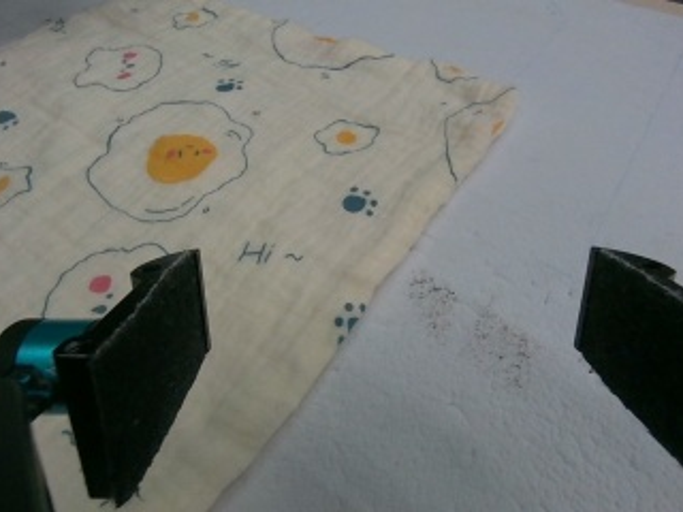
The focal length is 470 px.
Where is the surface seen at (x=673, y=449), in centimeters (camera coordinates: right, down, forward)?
(5.3, 3.1, 7.3)

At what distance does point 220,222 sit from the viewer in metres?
0.195

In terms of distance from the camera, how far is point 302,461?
0.445ft

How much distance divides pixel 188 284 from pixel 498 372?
0.105 m

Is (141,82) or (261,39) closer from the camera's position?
(141,82)

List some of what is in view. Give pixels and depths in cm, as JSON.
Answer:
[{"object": "cloth", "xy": [212, 182], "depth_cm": 21.1}, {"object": "bare white mat", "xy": [615, 137], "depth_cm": 22.5}]

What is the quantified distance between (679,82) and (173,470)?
308mm

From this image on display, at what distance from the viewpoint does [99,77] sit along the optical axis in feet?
0.890

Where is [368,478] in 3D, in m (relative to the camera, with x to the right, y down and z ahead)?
(0.008, 0.064, 0.132)

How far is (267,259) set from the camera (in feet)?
0.600

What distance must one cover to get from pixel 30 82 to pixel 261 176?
6.64 inches

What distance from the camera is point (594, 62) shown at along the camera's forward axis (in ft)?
0.880

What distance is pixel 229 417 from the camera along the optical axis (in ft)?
0.474

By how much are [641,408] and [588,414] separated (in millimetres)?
70

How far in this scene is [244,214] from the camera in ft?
0.652

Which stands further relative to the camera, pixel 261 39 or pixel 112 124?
pixel 261 39

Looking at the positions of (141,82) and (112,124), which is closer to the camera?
(112,124)

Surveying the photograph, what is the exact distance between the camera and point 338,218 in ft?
0.642
